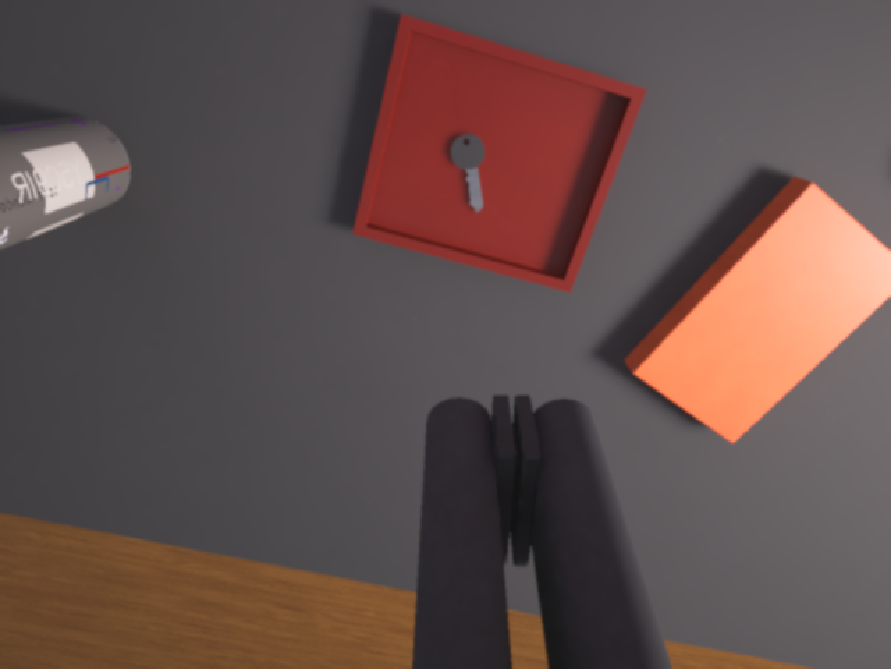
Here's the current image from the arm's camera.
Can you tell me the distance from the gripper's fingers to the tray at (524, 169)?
29.9 cm
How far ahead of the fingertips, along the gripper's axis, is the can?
21.9 cm
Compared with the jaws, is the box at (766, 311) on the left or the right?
Right
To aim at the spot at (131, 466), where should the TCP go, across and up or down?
Left: 24.9 cm, down: 25.3 cm
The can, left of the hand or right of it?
Left
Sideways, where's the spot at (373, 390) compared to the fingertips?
Left: 6.4 cm
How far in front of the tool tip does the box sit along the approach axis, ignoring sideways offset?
26.8 cm
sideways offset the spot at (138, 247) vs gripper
Left: 21.1 cm
